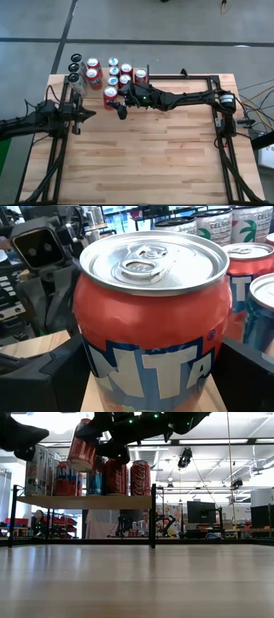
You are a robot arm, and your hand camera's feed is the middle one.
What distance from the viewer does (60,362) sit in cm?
6.7

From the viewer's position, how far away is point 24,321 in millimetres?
230

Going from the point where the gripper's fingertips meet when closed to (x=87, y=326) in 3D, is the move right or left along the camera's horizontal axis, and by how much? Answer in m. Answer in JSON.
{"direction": "left", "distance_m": 0.027}

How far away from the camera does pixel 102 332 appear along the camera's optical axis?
6.3 cm

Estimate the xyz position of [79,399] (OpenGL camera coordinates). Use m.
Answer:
(-0.026, -0.040, -0.083)

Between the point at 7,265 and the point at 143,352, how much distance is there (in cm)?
164.3

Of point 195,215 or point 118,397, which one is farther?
point 195,215

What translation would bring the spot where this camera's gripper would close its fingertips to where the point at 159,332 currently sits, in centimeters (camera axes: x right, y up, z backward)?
(-0.3, 1.0, 5.0)

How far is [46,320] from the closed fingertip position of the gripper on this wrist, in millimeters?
100

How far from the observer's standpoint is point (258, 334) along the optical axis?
4.22 inches

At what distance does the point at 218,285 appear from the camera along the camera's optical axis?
0.064m

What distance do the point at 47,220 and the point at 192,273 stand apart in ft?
0.703

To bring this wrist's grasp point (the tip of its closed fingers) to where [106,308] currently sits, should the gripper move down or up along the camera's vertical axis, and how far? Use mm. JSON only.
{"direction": "up", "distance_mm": 17}

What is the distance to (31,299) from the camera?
189mm

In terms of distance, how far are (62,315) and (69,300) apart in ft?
0.077

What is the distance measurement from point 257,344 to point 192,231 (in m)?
0.167

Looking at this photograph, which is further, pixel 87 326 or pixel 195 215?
pixel 195 215

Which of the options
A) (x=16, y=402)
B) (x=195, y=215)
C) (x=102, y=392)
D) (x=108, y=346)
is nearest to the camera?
(x=16, y=402)

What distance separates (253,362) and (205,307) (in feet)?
0.093

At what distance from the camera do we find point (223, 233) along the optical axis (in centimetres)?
24.5

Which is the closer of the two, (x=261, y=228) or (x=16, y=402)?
(x=16, y=402)

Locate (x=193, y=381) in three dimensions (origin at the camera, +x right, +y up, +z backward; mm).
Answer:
(23, -30, -76)

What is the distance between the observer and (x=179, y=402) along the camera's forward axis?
8.0 centimetres

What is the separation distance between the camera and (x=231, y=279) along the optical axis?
0.650 feet

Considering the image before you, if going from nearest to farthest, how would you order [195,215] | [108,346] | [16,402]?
[16,402], [108,346], [195,215]

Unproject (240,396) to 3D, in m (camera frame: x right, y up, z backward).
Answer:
(0.042, -0.036, -0.075)

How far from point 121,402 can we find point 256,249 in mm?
213
